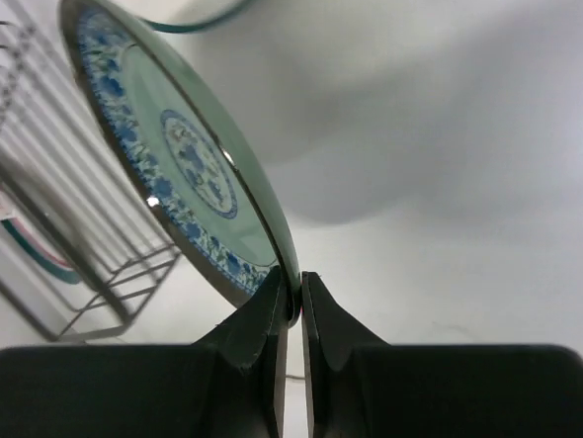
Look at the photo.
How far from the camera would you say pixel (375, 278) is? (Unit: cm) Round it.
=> 27 centimeters.
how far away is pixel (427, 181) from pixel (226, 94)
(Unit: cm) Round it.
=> 14 centimeters.
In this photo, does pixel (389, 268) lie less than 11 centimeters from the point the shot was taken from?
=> No.
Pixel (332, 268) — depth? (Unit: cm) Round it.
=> 29 centimeters.
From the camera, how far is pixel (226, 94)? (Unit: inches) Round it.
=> 10 inches.
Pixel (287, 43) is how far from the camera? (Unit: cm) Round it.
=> 21 centimeters.
